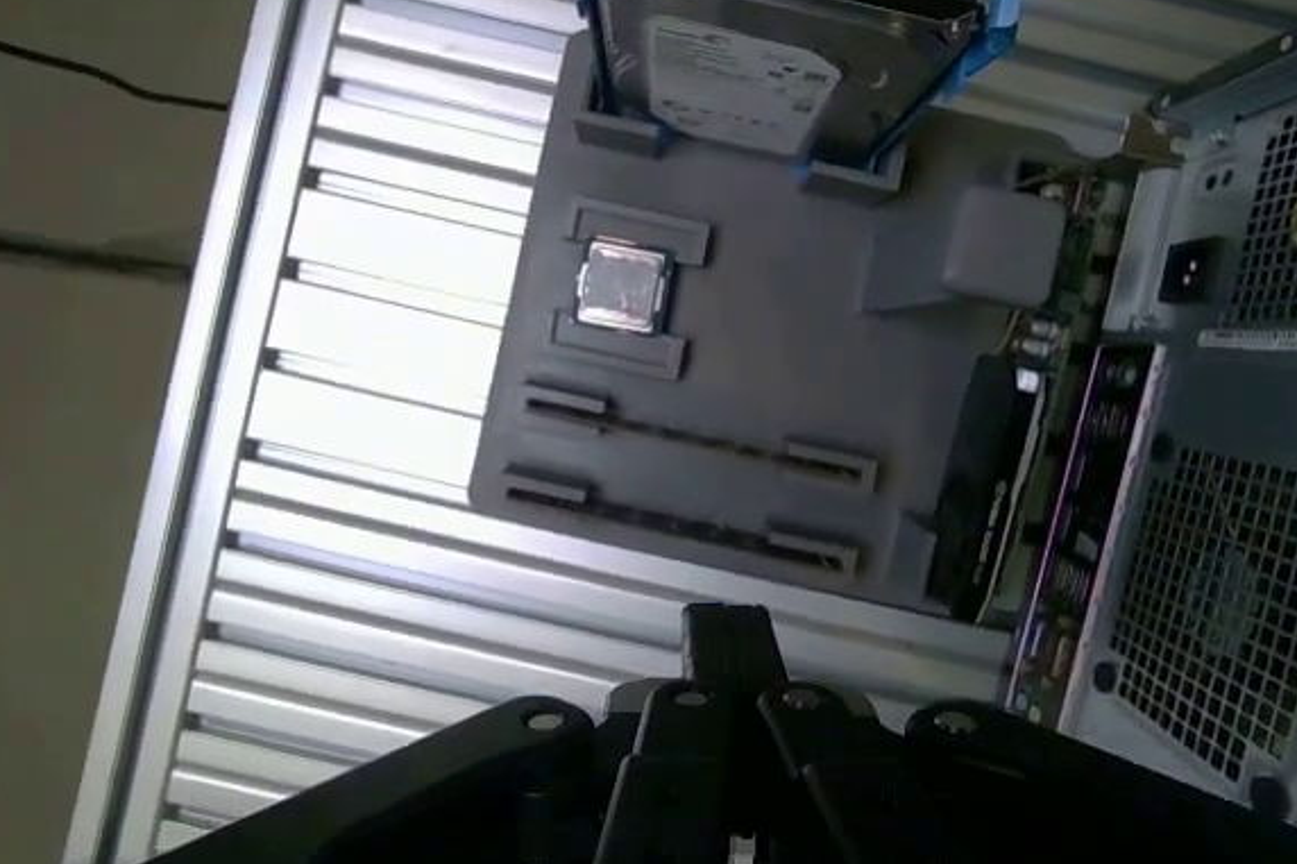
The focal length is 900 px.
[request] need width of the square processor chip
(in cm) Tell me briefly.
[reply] Close to 3.5 centimetres.
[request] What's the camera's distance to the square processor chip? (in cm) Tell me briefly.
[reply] 35.9 centimetres.
